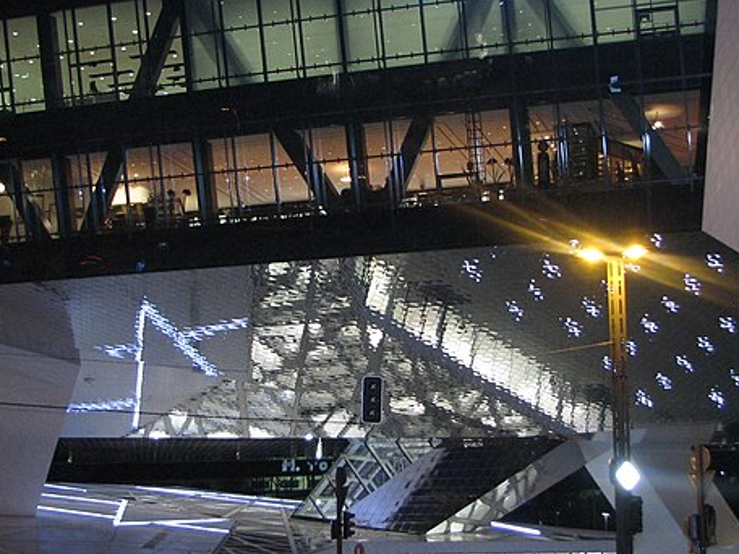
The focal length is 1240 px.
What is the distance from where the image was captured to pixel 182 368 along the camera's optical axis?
151ft

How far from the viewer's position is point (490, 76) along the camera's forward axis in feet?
120

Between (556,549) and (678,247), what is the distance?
13.7 meters

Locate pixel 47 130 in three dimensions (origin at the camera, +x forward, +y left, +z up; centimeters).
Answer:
(3961, 1016, 463)

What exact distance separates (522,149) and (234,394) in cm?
1605

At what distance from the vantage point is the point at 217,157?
38690 millimetres

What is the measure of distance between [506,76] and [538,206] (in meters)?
3.92

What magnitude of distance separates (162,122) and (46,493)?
30.9m

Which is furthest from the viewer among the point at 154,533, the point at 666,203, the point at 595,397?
the point at 154,533

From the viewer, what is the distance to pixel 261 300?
132ft

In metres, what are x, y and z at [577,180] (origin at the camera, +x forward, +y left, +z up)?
(36.36, -6.10, 2.82)

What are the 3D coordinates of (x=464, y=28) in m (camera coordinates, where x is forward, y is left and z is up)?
(36.83, -2.80, 7.34)

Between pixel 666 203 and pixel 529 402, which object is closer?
pixel 666 203

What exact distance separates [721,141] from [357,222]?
10.9 m

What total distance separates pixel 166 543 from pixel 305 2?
914 inches

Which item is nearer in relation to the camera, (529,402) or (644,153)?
(644,153)

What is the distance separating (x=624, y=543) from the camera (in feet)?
85.0

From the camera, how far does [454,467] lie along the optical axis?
5257 centimetres

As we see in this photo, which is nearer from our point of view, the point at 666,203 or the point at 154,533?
the point at 666,203

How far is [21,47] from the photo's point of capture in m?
40.9

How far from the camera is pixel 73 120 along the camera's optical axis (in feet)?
129

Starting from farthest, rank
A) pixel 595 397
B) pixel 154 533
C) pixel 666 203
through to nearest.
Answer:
pixel 154 533 → pixel 595 397 → pixel 666 203

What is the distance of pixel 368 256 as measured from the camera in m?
37.8
